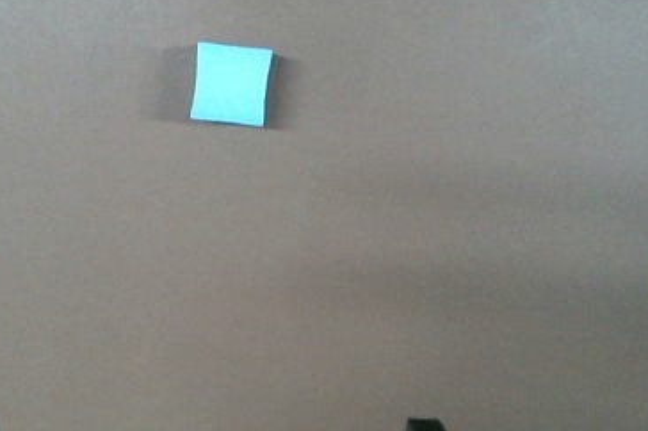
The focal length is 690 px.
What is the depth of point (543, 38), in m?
0.60
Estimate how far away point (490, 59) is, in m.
0.60
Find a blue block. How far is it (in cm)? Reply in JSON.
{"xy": [230, 91], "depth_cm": 55.2}
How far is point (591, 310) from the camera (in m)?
0.64
